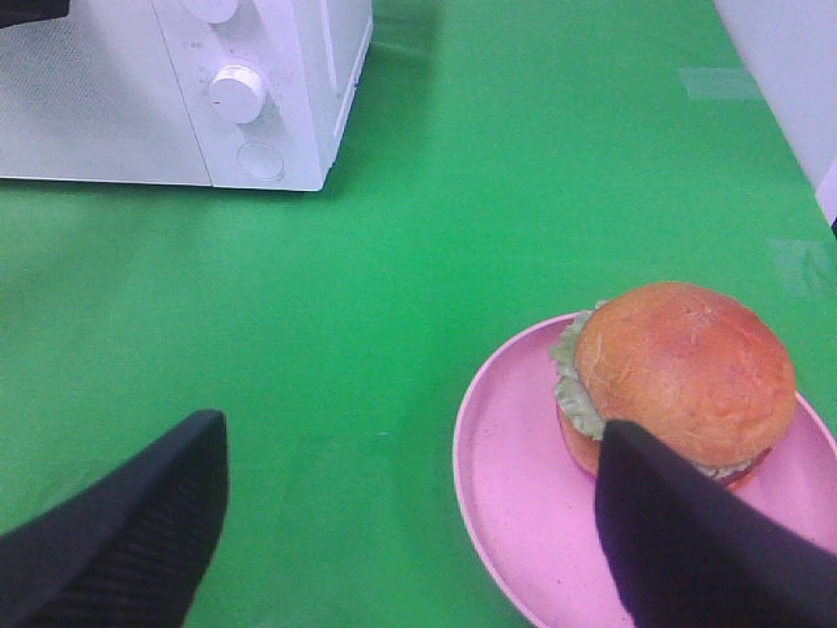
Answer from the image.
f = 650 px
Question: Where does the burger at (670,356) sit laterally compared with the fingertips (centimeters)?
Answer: It's 12.0 cm right.

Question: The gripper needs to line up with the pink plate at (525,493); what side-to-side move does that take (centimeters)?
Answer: Should be 6.3 cm right.

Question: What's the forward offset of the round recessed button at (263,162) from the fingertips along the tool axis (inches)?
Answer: Approx. 15.9 in.

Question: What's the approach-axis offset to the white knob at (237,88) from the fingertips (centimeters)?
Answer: Looks like 36.0 cm.

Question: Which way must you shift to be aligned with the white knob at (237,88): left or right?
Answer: Left, no doubt.

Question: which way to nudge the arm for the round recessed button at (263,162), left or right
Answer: My answer: left.

